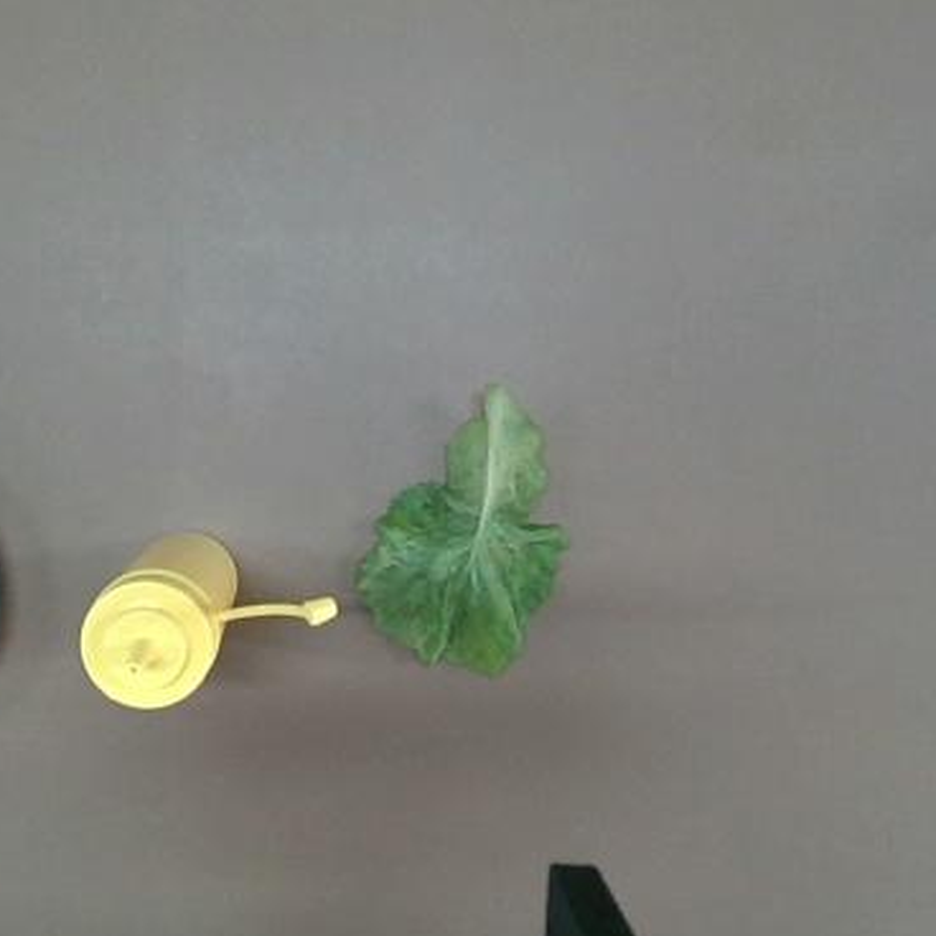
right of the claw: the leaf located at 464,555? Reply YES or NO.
YES
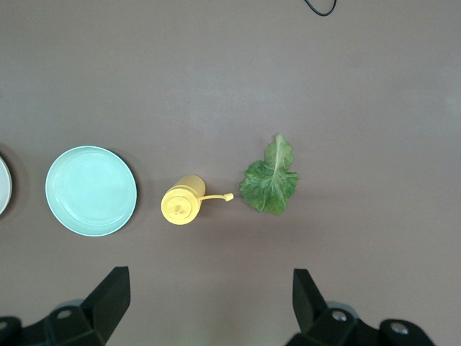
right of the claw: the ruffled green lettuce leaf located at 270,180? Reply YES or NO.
YES
